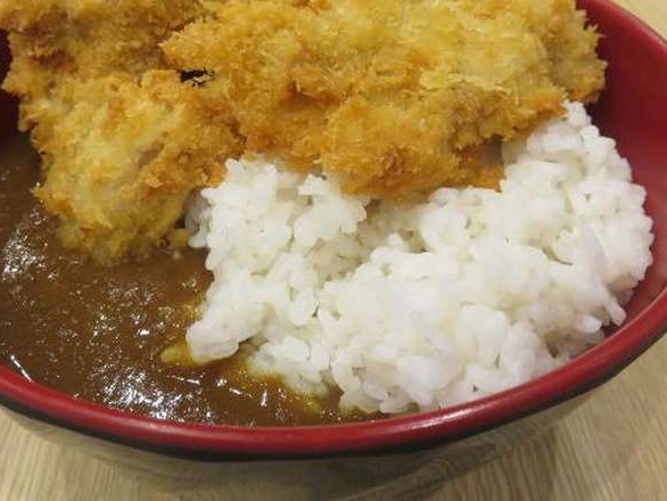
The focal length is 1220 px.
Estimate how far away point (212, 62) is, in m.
0.253
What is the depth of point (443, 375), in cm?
22.5
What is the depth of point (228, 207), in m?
0.255
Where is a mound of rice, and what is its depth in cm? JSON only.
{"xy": [422, 274], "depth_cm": 23.9}
